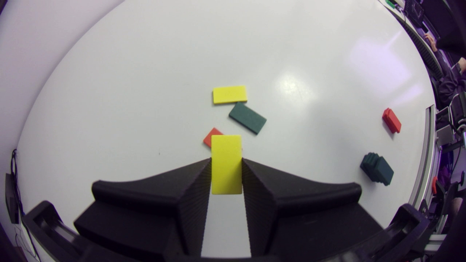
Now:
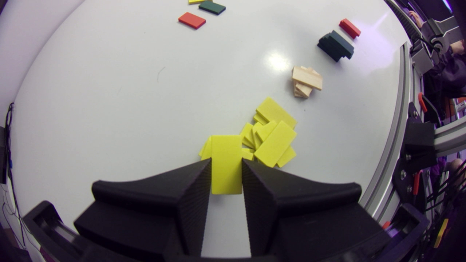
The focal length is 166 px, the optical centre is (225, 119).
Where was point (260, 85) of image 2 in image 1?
hidden
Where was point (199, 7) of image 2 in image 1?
[230, 116]
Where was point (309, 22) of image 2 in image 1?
[357, 127]
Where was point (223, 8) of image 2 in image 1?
[264, 122]
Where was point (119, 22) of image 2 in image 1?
[120, 115]
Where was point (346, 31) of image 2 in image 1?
[387, 125]
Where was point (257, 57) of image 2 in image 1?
hidden
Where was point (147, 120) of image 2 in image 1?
out of view
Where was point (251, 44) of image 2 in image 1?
hidden
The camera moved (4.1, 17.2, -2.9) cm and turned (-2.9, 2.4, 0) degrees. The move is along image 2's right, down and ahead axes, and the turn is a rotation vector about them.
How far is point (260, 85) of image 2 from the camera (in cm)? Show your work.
Match in image 1: hidden, so can't triangulate
Depth ~ 18.9 cm
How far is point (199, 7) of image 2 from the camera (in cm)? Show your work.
Match in image 1: (230, 116)
Lens distortion: too large to triangulate
Depth ~ 22.7 cm
